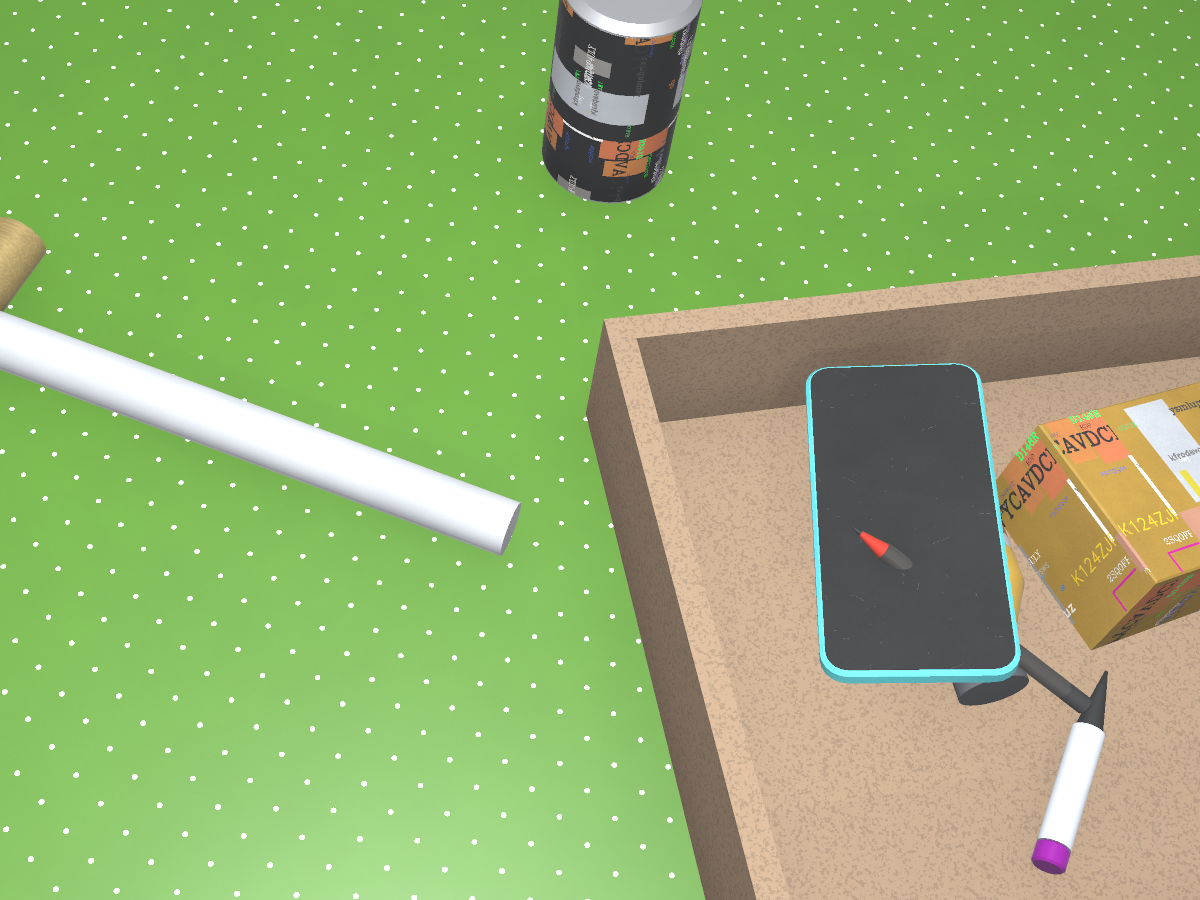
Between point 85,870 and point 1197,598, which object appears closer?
point 85,870

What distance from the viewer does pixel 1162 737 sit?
666mm

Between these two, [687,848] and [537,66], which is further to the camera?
[537,66]

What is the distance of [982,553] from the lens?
612 mm

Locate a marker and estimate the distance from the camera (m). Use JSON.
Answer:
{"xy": [1071, 786], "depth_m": 0.632}

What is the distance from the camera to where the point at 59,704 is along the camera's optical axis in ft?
2.037

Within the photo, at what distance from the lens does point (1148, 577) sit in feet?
1.921

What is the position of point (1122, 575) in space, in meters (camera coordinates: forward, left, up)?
(0.597, -0.203, -0.049)

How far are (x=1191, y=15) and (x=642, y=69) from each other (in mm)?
408

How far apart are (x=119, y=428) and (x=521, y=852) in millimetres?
264

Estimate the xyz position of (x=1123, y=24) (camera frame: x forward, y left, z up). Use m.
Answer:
(0.912, -0.311, 0.253)

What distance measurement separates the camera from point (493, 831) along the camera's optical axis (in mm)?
614

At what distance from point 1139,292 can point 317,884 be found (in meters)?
0.450

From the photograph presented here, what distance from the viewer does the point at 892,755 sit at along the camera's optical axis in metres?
0.647

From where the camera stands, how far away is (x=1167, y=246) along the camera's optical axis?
822 millimetres

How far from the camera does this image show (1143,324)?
2.427 feet

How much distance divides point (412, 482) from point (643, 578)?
10.9 centimetres

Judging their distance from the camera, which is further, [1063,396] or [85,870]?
[1063,396]
